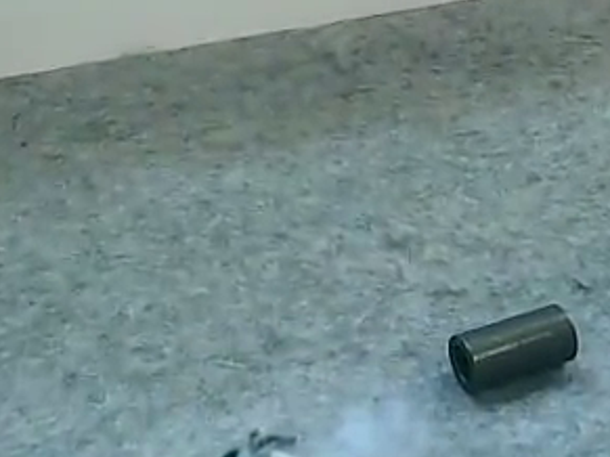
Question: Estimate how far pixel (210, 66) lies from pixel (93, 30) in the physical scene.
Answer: ~0.057 meters.

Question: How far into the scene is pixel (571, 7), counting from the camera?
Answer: ~0.468 meters.

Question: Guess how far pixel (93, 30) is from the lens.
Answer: ~0.451 meters.

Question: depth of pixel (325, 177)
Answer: ~0.371 meters.

